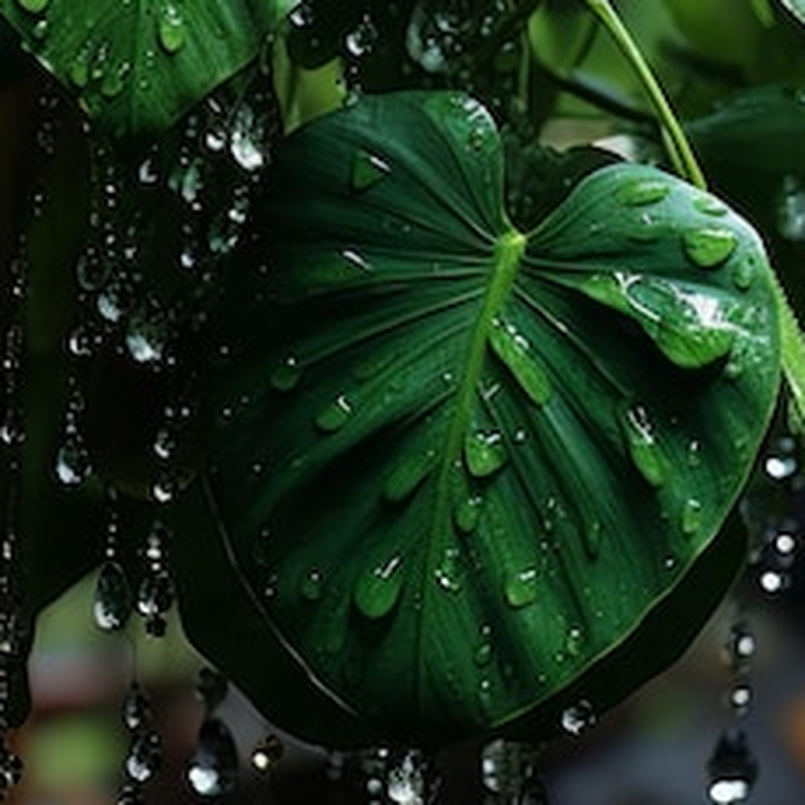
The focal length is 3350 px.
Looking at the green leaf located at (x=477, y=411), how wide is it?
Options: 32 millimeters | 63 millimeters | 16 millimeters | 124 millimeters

124 millimeters

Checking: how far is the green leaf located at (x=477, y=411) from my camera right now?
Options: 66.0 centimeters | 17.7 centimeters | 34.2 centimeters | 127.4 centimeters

66.0 centimeters

